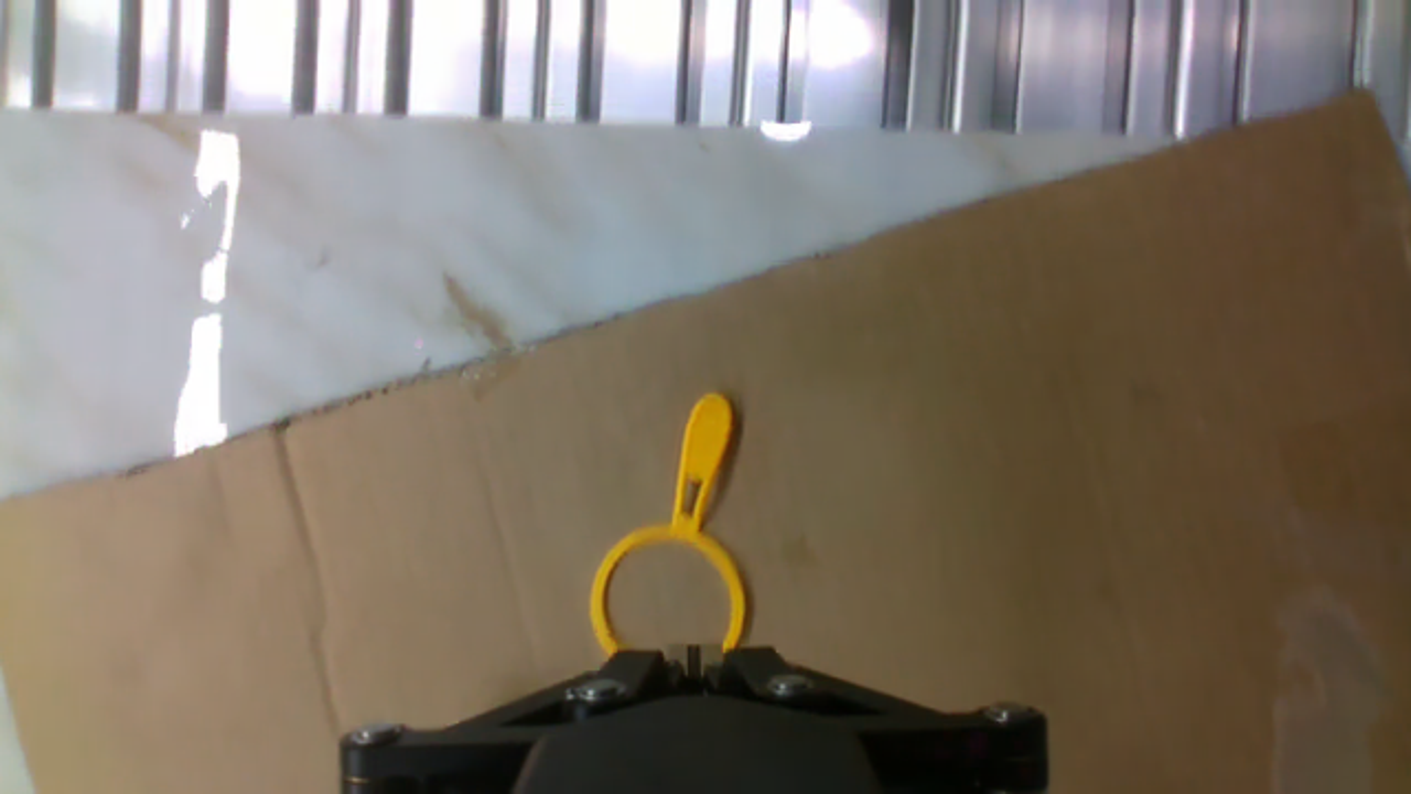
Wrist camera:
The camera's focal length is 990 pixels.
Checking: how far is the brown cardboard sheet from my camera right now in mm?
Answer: 349
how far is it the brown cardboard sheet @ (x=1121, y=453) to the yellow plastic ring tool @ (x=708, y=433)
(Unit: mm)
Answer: 145
